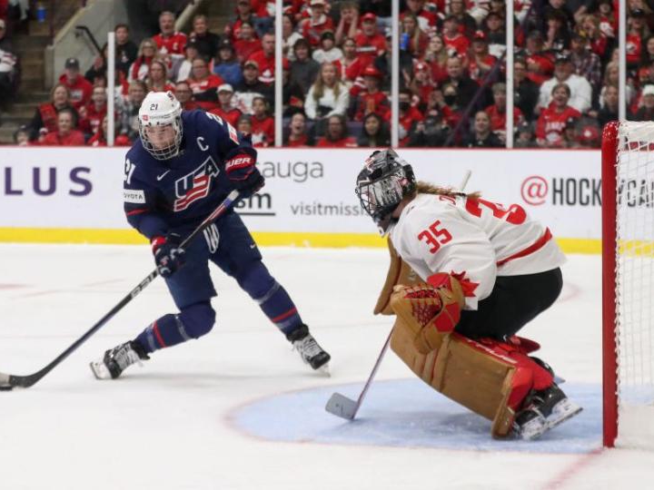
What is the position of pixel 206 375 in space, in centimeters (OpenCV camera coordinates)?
(-40, 44, 882)

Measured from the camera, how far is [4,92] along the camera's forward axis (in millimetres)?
20555

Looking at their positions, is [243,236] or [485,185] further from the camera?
[485,185]

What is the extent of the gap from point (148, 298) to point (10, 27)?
8450 mm

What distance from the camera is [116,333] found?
10883 mm

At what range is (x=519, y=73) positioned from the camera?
17.2m

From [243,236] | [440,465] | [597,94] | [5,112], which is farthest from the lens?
[5,112]

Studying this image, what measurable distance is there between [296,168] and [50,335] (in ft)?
25.2

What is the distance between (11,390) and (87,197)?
36.0 ft

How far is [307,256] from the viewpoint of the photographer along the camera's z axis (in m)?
17.0

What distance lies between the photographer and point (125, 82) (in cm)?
1900

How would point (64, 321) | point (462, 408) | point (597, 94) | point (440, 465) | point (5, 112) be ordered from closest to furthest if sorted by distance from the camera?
point (440, 465)
point (462, 408)
point (64, 321)
point (597, 94)
point (5, 112)

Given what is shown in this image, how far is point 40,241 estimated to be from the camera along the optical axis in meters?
19.3

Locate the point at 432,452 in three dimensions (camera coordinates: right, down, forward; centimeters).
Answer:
(25, 50, 630)

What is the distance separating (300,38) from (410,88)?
3.30 ft

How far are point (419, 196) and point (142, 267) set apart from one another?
942 centimetres

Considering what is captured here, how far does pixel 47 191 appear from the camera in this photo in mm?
19325

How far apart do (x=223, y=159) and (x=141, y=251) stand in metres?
9.04

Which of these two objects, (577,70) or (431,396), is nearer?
(431,396)

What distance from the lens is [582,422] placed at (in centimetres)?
689

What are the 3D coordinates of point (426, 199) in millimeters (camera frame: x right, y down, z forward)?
(249, -115, 6581)

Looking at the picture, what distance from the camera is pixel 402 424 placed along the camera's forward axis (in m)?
7.00

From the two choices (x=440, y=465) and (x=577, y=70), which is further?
(x=577, y=70)
